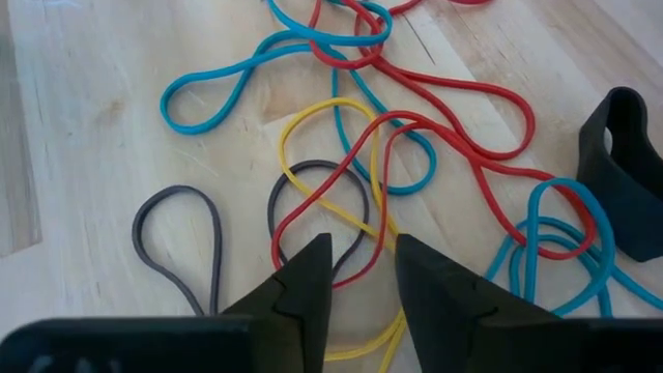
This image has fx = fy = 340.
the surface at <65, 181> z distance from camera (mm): 125
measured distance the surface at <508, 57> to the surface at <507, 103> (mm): 23
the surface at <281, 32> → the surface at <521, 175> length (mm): 114
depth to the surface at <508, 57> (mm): 144
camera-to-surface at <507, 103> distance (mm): 136
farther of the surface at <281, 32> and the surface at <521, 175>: surface at <281, 32>
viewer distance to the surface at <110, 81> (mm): 140
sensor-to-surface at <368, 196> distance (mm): 122
